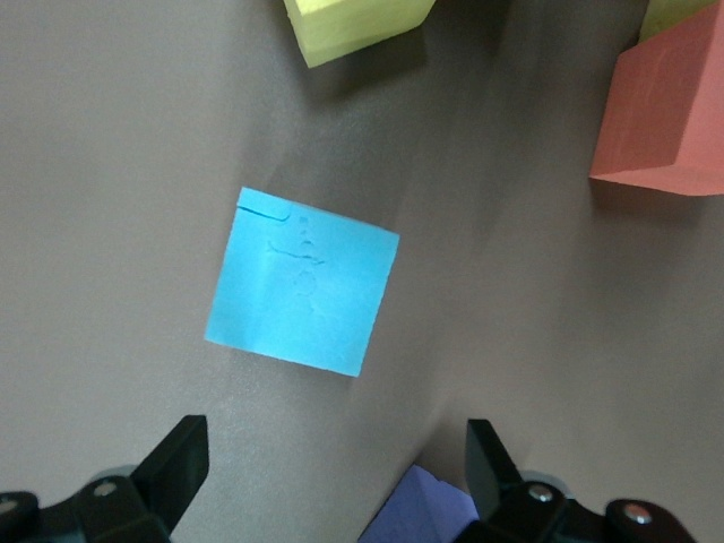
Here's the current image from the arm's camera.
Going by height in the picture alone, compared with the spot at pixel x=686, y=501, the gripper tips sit higher.
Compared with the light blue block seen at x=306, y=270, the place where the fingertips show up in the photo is lower.
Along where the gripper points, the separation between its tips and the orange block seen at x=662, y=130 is 2.9 cm.
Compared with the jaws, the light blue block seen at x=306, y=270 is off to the left.
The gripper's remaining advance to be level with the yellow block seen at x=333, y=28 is 2.1 cm.
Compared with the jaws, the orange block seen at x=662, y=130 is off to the right.
